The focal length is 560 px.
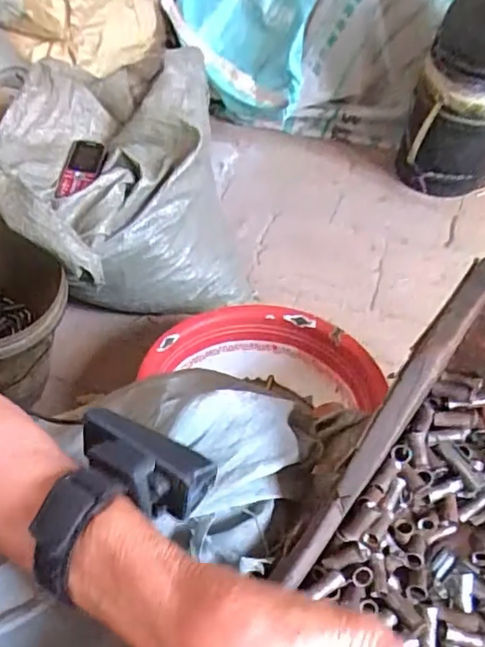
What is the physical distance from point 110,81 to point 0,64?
0.245 m

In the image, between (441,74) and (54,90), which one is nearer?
(54,90)

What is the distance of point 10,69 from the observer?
105.3 centimetres

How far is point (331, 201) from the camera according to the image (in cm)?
136.2

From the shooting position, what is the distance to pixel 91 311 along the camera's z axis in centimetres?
106.9

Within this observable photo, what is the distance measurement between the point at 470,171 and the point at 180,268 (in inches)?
28.30

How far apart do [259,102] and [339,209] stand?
30.0 cm

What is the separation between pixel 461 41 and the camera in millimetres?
1218

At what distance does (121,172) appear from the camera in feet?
2.829

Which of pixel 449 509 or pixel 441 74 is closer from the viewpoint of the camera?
pixel 449 509

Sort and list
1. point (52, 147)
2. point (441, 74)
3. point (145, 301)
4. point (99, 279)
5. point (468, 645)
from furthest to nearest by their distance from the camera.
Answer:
point (441, 74) → point (145, 301) → point (52, 147) → point (99, 279) → point (468, 645)

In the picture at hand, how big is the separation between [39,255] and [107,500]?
2.358 ft

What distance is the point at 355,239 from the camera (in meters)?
1.315

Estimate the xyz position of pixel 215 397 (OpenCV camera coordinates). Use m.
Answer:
(-0.019, 0.050, 0.358)

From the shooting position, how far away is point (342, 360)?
938 mm

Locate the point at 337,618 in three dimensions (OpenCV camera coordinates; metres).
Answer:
(0.036, 0.113, 0.205)

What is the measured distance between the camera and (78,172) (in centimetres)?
87.7

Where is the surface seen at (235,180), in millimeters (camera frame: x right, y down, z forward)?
(-36, -307, 1411)

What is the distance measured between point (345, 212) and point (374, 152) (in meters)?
0.250

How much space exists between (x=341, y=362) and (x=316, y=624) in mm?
753

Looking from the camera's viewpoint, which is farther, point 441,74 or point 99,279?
point 441,74

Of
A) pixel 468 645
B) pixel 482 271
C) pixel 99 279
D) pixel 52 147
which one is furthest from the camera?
pixel 52 147

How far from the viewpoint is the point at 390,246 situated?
130.8 cm
